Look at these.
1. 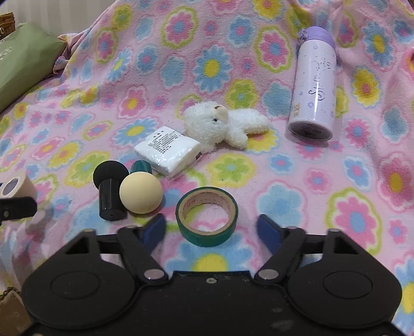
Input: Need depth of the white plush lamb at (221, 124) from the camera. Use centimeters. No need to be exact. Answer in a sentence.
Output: It's about 21 cm away.
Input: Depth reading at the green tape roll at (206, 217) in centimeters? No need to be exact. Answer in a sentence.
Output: Its depth is about 16 cm.
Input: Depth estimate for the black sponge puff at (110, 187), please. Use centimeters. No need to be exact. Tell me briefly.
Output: 16 cm or so.
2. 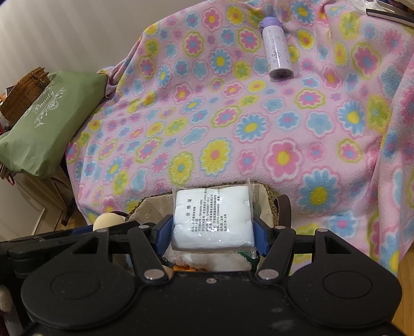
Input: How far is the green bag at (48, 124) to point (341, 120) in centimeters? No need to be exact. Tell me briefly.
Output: Around 76 cm, point to point.
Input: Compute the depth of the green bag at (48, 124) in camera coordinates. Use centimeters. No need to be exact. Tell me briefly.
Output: 46 cm, roughly.
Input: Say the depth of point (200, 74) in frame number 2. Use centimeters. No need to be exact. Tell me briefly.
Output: 53 cm from the camera.
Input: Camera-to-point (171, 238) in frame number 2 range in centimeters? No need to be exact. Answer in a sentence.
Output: The depth is 12 cm.
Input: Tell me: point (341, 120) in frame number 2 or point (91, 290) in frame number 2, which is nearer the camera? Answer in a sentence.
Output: Pretty sure it's point (91, 290) in frame number 2.
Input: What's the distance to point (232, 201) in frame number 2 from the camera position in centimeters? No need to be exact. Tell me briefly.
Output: About 13 cm.
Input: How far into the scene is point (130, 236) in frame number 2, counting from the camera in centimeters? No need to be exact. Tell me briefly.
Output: 8 cm.
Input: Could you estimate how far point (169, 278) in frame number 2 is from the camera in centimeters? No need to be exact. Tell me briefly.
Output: Roughly 5 cm from the viewpoint.
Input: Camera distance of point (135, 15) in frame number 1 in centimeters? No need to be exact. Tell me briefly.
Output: Depth: 27 cm.
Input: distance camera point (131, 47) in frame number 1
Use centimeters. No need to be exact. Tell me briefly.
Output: About 30 cm.
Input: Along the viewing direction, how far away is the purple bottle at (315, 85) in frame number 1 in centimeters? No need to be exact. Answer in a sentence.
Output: The camera is 21 cm from the purple bottle at (315, 85) in frame number 1.
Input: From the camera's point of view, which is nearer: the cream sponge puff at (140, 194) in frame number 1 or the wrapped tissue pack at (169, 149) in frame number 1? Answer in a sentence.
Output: The cream sponge puff is nearer the lens.
